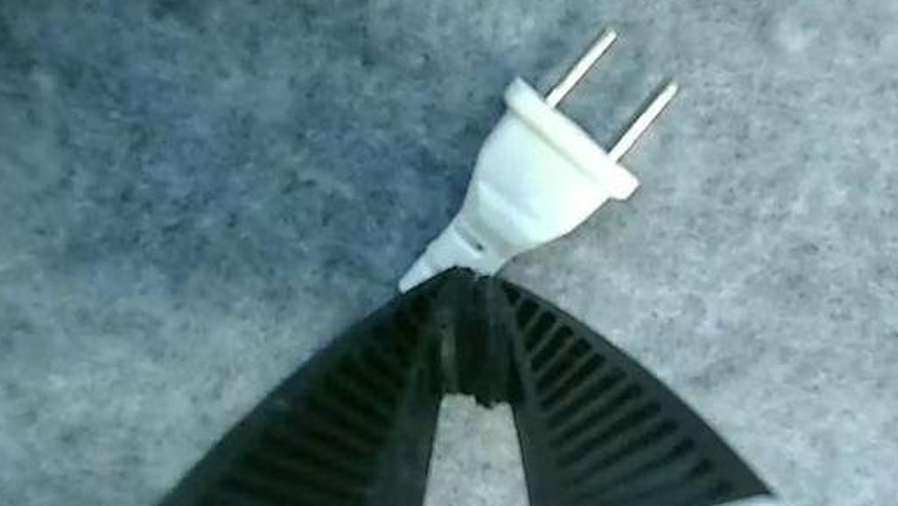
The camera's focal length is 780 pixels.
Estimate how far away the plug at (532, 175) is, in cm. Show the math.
Real span ≈ 2.1 cm
Edges: (481, 147), (594, 210)
Apparent span = √((594 - 481)² + (210 - 147)²) = 129 px
Depth = focal length · real span / apparent span = 780 · 2.1 / 129 = 12.7 cm
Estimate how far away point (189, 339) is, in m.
0.131
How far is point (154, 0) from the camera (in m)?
0.126
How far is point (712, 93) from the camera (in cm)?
13.3
